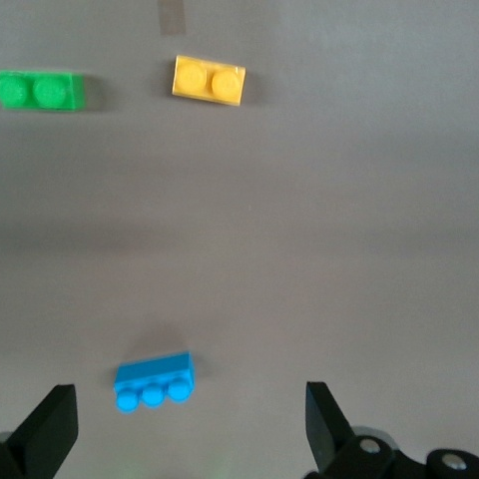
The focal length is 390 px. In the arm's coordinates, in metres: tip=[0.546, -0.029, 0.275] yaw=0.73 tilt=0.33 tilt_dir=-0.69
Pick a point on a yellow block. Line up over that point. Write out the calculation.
Yellow block: at (200, 79)
Where the gripper would land: (193, 198)
Gap right in the picture ≈ 0.010 m
Gap up in the picture ≈ 0.121 m
Picture right, in the arm's axes = (cos(yaw), sin(yaw)) = (cos(0.73), sin(0.73)) = (0.745, 0.667)
Picture up, in the arm's axes = (-sin(yaw), cos(yaw)) = (-0.667, 0.745)
Move = gap right × picture right + gap up × picture up = 0.010 × (0.745, 0.667) + 0.121 × (-0.667, 0.745) = (-0.073, 0.097) m
Goal = tip + move = (0.546, -0.029) + (-0.073, 0.097) = (0.473, 0.068) m
Length of the move = √((-0.073)² + 0.097²) = 0.121 m
Lined up before moving (within 0.02 m)? 0.121 ≥ 0.02, so no
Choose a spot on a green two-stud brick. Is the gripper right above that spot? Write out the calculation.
Green two-stud brick: at (20, 90)
Where the gripper would land: (193, 198)
Gap right in the picture ≈ -0.141 m
Gap up in the picture ≈ 0.115 m
Picture right, in the arm's axes = (cos(yaw), sin(yaw)) = (cos(0.73), sin(0.73)) = (0.745, 0.667)
Picture up, in the arm's axes = (-sin(yaw), cos(yaw)) = (-0.667, 0.745)
Move = gap right × picture right + gap up × picture up = -0.141 × (0.745, 0.667) + 0.115 × (-0.667, 0.745) = (-0.182, -0.008) m
Goal = tip + move = (0.546, -0.029) + (-0.182, -0.008) = (0.364, -0.037) m
Length of the move = √((-0.182)² + (-0.008)²) = 0.182 m
Lined up (within 0.02 m)? 0.182 ≥ 0.02, so no
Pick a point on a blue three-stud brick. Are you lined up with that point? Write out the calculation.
Blue three-stud brick: at (151, 379)
Where the gripper would land: (193, 198)
Gap right in the picture ≈ -0.061 m
Gap up in the picture ≈ -0.214 m
Picture right, in the arm's axes = (cos(yaw), sin(yaw)) = (cos(0.73), sin(0.73)) = (0.745, 0.667)
Picture up, in the arm's axes = (-sin(yaw), cos(yaw)) = (-0.667, 0.745)
Move = gap right × picture right + gap up × picture up = -0.061 × (0.745, 0.667) + (-0.214) × (-0.667, 0.745) = (0.097, -0.200) m
Goal = tip + move = (0.546, -0.029) + (0.097, -0.200) = (0.643, -0.229) m
Length of the move = √(0.097² + (-0.200)²) = 0.222 m
Lined up (within 0.02 m)? 0.222 ≥ 0.02, so no
